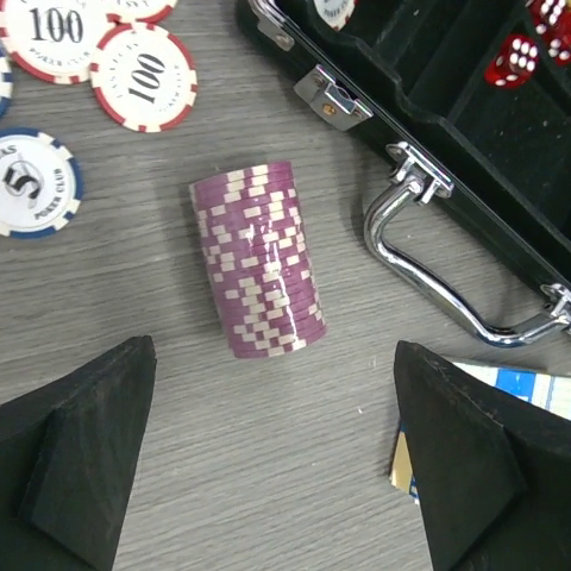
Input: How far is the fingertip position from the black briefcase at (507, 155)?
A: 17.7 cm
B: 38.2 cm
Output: A
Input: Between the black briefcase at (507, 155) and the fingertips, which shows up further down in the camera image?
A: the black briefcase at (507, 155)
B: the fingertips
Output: B
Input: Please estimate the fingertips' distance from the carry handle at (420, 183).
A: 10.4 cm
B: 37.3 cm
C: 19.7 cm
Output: A
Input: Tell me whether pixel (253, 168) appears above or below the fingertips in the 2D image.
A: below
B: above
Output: B
